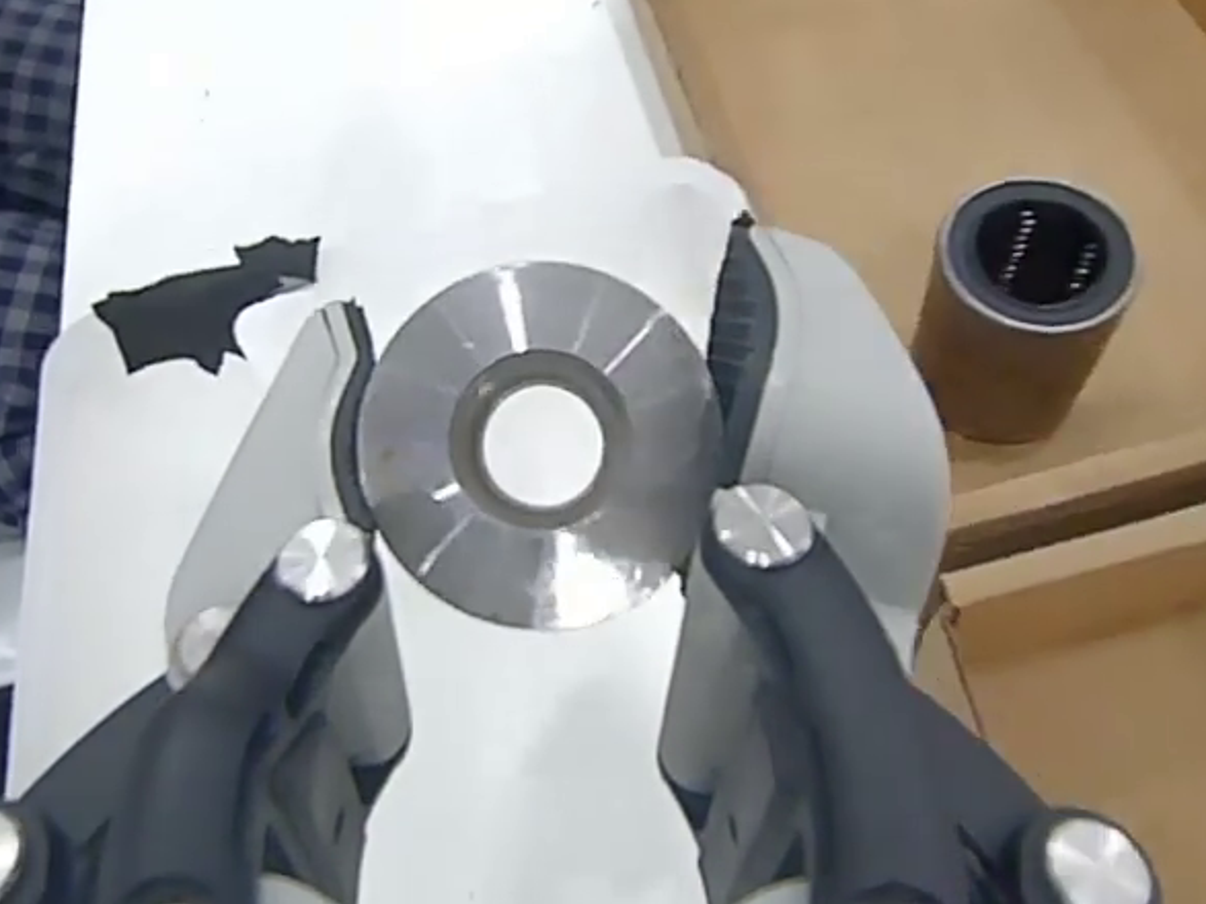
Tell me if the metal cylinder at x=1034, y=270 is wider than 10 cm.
no
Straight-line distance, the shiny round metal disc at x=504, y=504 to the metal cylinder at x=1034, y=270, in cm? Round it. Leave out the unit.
22
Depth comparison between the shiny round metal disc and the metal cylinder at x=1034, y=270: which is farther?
metal cylinder
